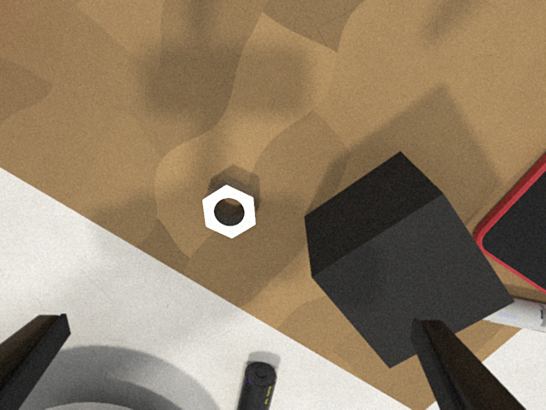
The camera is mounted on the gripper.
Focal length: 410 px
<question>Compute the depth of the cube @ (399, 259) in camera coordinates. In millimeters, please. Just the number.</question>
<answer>166</answer>
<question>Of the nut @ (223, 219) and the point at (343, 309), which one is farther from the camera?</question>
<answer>nut @ (223, 219)</answer>
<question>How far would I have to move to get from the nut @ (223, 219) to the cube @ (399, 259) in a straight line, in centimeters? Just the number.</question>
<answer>9.6</answer>
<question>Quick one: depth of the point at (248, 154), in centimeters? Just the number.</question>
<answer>21.4</answer>
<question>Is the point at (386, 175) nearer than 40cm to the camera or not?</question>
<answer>Yes.</answer>
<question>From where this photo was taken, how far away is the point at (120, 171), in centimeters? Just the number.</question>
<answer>21.9</answer>
